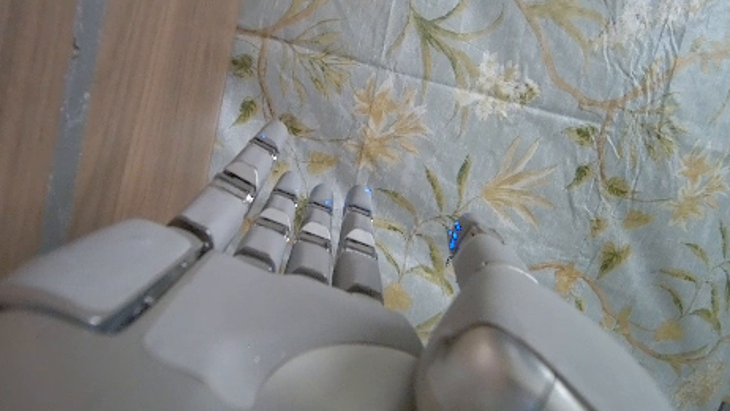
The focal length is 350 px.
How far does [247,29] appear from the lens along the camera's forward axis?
0.39m

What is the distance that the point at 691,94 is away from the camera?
48.0cm

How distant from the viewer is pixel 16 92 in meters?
0.11

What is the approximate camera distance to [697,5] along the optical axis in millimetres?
455

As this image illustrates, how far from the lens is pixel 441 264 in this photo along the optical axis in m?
0.49

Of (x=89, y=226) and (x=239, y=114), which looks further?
(x=239, y=114)

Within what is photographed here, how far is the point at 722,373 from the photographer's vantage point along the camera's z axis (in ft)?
1.98

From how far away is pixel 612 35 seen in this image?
444 mm

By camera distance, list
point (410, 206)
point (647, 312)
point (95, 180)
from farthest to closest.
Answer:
1. point (647, 312)
2. point (410, 206)
3. point (95, 180)

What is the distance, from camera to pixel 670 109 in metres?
0.48

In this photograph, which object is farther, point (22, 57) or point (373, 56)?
point (373, 56)

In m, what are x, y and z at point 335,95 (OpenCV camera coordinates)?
(-0.037, -0.122, 0.416)

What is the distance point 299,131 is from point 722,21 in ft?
1.76

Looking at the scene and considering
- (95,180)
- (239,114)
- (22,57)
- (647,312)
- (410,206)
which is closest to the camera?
(22,57)

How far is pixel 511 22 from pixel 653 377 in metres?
0.54

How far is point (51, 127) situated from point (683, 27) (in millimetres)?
630

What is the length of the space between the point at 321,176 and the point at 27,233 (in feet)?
1.03

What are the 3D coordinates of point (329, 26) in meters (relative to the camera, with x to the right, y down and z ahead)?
(-0.043, -0.194, 0.402)

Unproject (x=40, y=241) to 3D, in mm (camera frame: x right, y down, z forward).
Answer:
(-143, 14, 142)

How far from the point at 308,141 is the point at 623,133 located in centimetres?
40.0

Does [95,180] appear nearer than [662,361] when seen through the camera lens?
Yes

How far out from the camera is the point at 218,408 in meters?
0.05

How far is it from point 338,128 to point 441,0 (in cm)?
18.1
